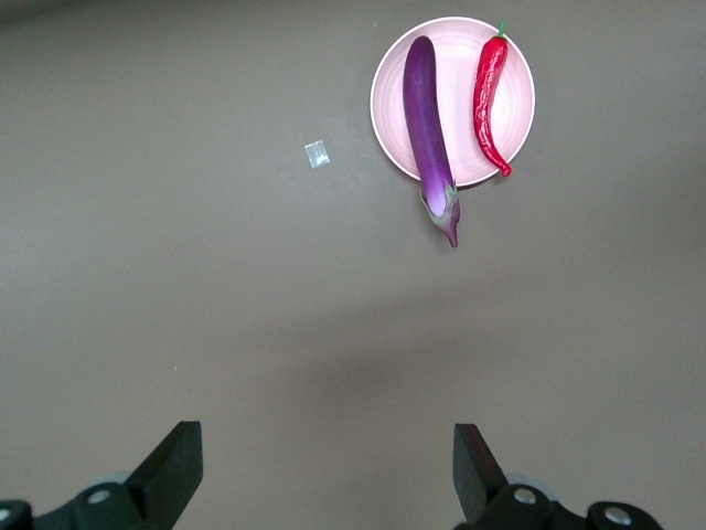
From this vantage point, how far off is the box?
No box in view, so I can't say.
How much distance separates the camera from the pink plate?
Estimated at 52.3 cm.
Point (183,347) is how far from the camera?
I'd estimate 58.2 cm.
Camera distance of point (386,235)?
55.7 cm or so.
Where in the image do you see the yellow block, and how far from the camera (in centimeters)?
I can't answer that: there isn't a yellow block in the photo.
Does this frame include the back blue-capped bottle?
no
